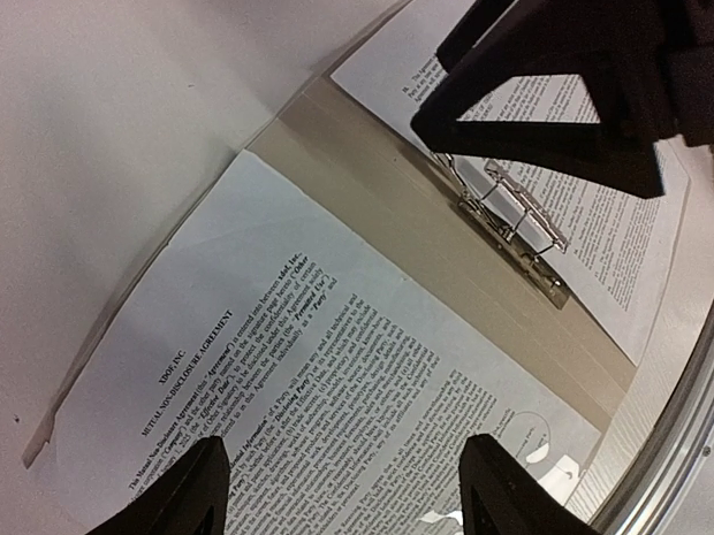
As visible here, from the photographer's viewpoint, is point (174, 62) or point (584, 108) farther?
point (584, 108)

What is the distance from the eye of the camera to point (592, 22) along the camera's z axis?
0.200 feet

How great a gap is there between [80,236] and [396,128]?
6.88 inches

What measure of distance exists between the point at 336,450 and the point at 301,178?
137 mm

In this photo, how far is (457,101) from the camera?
0.107m

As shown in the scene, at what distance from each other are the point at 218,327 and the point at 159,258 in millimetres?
43

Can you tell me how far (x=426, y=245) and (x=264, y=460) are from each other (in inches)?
5.41

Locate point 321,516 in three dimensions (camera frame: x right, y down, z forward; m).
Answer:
(-0.017, 0.131, 0.178)

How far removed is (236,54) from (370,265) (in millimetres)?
136

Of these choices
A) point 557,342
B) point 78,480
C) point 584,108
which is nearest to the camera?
point 78,480

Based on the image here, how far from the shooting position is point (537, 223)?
0.729 feet

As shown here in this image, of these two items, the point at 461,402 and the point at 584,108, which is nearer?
the point at 461,402

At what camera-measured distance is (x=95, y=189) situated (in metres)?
0.162

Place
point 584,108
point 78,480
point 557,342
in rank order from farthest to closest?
point 584,108 → point 557,342 → point 78,480

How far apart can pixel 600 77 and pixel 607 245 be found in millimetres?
206

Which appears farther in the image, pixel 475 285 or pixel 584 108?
pixel 584 108

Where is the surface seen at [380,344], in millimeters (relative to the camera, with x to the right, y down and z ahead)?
(12, 38, 194)

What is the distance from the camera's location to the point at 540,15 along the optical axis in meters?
0.067

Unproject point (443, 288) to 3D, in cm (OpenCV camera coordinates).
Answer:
(4.6, 1.1, 20.5)

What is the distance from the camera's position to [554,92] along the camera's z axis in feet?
0.796

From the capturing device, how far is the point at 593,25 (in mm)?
61

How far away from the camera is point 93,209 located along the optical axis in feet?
0.528

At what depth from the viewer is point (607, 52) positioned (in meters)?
0.065
